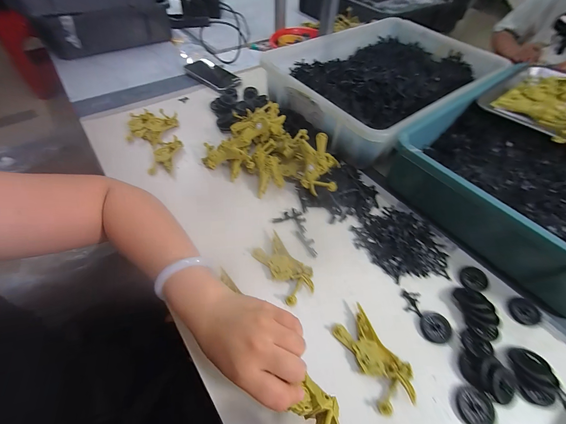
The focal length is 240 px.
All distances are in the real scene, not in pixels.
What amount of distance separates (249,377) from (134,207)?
215mm

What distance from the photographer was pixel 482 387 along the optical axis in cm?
26.6

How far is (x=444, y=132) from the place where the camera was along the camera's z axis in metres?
0.492

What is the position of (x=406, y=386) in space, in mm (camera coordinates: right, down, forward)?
(133, 188, 258)

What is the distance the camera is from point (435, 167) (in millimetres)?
341

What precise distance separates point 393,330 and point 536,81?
23.90 inches

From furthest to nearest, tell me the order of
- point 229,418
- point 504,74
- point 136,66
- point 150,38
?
point 150,38 > point 136,66 > point 504,74 > point 229,418

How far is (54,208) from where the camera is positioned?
0.750 feet

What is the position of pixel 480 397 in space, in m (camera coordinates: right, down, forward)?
(0.216, 0.203, 0.261)

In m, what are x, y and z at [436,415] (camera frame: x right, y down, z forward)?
(0.164, 0.218, 0.256)

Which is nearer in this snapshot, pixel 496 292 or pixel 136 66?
pixel 496 292

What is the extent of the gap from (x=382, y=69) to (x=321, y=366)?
0.632 metres

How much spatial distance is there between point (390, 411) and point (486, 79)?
63.1 cm

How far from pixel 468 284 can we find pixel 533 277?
7.9 cm

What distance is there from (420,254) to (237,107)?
1.539ft

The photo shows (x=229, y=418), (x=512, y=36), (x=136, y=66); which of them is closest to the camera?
(x=229, y=418)

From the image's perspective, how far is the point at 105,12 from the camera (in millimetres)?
640

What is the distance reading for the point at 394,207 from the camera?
41.8 centimetres

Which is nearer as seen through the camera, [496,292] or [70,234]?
[70,234]

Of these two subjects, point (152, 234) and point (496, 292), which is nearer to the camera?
point (152, 234)

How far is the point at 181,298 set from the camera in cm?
23.0

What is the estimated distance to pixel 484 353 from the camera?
28.1 cm

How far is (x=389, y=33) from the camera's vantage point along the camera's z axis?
0.689 metres
